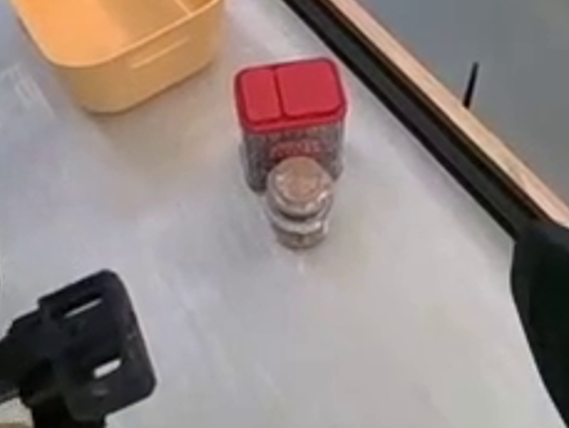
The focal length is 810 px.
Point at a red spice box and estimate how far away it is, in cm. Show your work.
Pixel: (289, 98)
Edges: (241, 130), (345, 116)
Size in pixels = sqrt((345 - 241)^2 + (130 - 116)^2) = 105 px
True size ≈ 6.3 cm
Distance from the camera = focal length * true size / size in pixels = 810 * 6.3 / 105 = 48.6 cm
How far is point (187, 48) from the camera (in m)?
0.580
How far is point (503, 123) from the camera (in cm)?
156.4
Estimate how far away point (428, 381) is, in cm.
47.0
